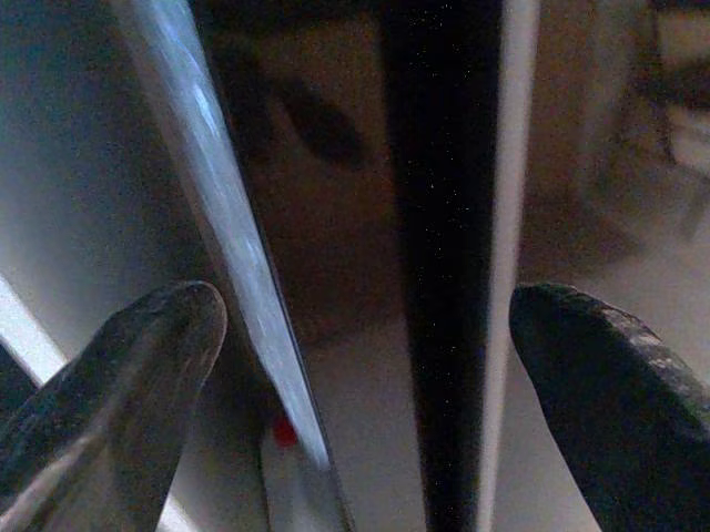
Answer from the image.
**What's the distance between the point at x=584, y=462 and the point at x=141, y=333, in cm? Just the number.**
7.5

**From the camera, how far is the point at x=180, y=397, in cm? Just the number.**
7.8

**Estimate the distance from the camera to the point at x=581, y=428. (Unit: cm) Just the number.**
7.6

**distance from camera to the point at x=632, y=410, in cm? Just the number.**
6.5

